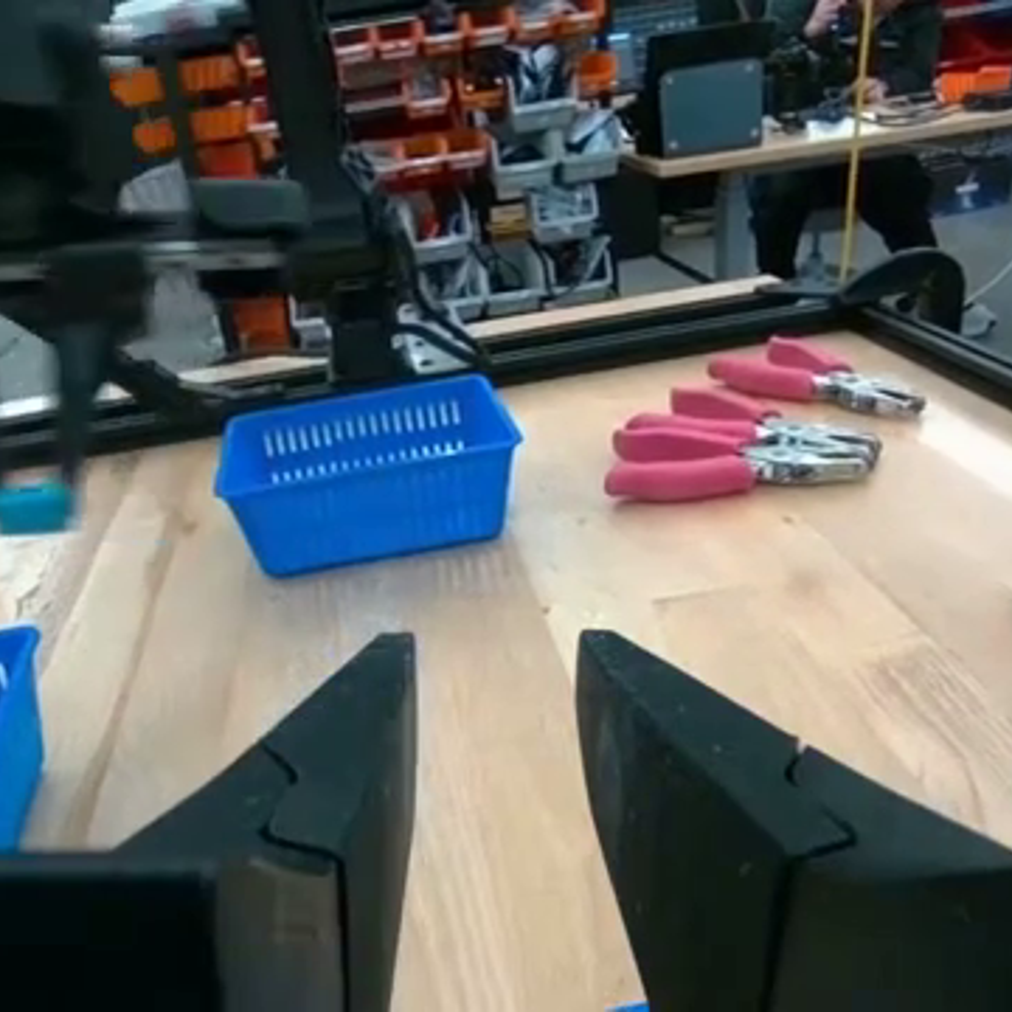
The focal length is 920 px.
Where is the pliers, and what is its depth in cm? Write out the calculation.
Position in the image: (799, 375)
Edges: (718, 357), (910, 389)
Apparent span = √((910 - 718)² + (389 - 357)²) = 195 px
Physical span ≈ 12.1 cm
Depth = focal length · physical span / apparent span = 920 · 12.1 / 195 = 57.1 cm
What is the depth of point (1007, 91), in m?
2.241
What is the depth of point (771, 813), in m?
0.064
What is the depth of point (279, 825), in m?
0.062
